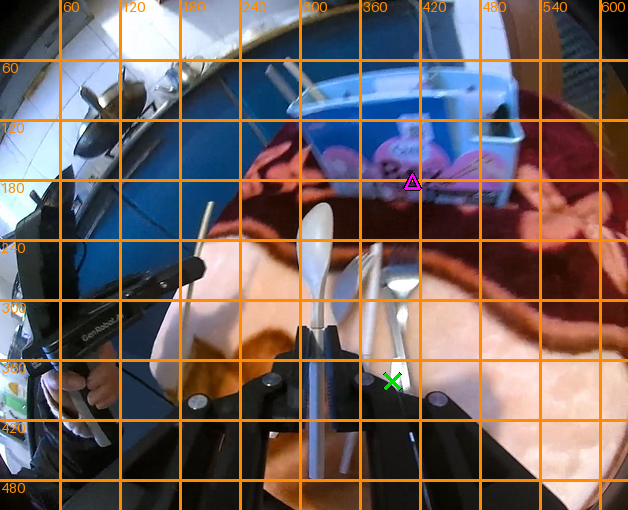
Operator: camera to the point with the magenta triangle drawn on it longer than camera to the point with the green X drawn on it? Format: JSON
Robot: {"estimate": true}
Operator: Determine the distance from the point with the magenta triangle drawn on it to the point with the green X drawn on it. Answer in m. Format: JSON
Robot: {"estimate_m": 0.158}
